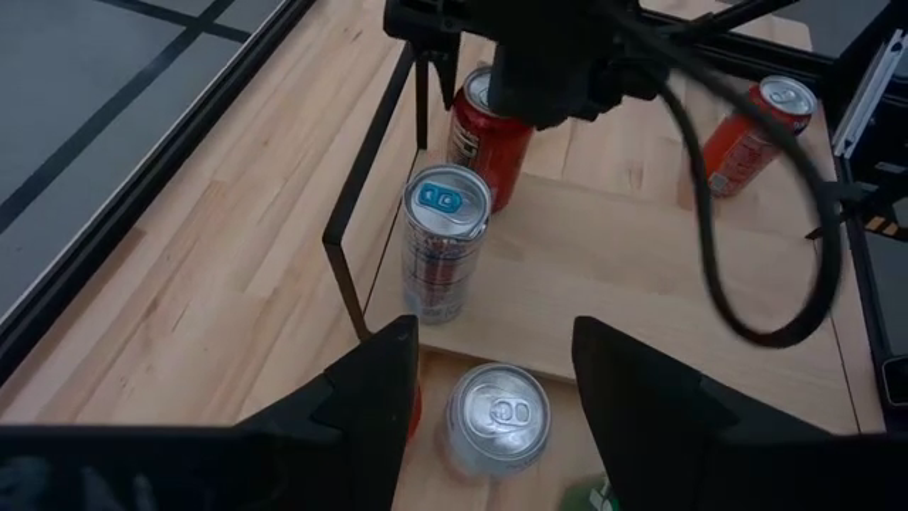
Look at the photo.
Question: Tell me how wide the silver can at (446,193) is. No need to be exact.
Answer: Somewhere near 5 centimetres.

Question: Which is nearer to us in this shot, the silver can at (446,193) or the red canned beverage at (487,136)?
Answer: Looks like the silver can.

